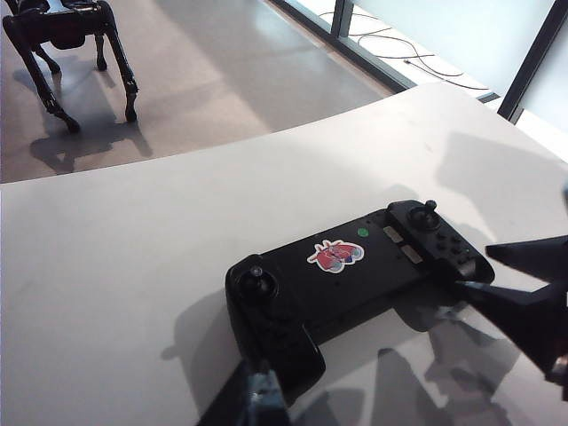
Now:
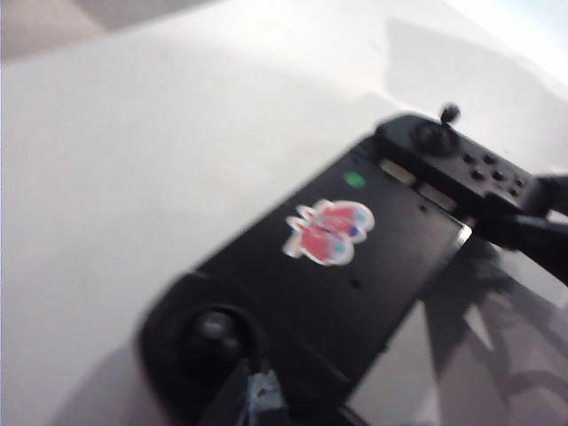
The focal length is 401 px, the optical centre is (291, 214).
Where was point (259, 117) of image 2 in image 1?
[329, 191]
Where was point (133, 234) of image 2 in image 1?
[248, 238]
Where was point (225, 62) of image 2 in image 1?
[317, 160]
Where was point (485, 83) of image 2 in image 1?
[510, 184]
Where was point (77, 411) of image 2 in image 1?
[210, 301]
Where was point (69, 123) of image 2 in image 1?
[231, 185]
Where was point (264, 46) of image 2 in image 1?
[343, 152]
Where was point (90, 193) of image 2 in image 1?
[233, 217]
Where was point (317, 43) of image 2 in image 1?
[380, 151]
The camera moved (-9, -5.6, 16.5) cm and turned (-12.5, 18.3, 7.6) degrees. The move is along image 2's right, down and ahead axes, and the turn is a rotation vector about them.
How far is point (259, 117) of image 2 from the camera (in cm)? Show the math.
Same point in image 1: (329, 191)
Lens distortion: small
Corrected for the turn = (329, 191) rotated by (12.5, -18.3, -7.6) degrees = (188, 102)
Disparity in x = 188 - 259 = -71 px
Pixels from centre = 188 - 291 = -103 px
Depth = (focal length · move right - pixels from centre · move ahead) / disparity = (401 · (-9) - (-103) · 16.5) / (-71) = (-3609 - (-1699.5)) / (-71) = -1909.5 / (-71) = 26.9 cm
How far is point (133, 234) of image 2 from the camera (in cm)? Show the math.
Same point in image 1: (248, 238)
Lens distortion: small
Corrected for the turn = (248, 238) rotated by (12.5, -18.3, -7.6) degrees = (106, 163)
Disparity in y = 163 - 234 = -71 px
Pixels from centre = 163 - 214 = -51 px
Depth = (focal length · move down - pixels from centre · move ahead) / disparity = (401 · (-5.6) - (-51) · 16.5) / (-71) = (-2245.6 - (-841.5)) / (-71) = -1404.1 / (-71) = 19.8 cm
